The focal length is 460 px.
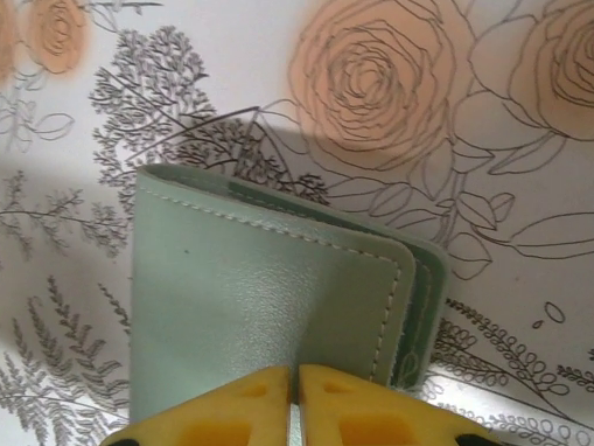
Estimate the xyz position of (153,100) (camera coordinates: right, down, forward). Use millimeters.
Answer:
(-40, -34, 126)

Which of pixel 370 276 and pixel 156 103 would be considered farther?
pixel 156 103

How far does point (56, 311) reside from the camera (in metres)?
0.171

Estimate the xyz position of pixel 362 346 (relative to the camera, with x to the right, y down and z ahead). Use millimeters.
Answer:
(13, 24, 89)

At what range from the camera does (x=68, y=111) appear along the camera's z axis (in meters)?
0.144

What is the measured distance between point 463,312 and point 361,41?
0.061m

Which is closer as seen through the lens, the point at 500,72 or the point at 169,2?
the point at 500,72

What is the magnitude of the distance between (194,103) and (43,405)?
0.151 m

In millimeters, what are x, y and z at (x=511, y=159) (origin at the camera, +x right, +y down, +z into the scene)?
(41, -12, 87)

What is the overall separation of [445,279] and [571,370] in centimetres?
2.9

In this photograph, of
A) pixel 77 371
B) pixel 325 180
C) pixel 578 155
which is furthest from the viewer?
pixel 77 371

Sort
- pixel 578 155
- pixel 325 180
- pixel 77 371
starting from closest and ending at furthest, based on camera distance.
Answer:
pixel 578 155
pixel 325 180
pixel 77 371

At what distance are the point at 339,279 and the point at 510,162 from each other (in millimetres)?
40

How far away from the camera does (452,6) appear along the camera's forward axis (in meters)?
0.086

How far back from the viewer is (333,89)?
0.101 meters

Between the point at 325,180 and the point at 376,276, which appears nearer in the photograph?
the point at 376,276

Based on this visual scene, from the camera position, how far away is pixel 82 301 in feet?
0.529

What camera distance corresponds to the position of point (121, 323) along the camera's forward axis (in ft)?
0.502

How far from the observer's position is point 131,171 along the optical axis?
5.36 inches

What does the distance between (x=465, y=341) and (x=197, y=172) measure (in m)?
0.076

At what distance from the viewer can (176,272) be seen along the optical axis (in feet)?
0.340

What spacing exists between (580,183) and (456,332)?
1.52 inches

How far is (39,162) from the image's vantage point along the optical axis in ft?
0.516
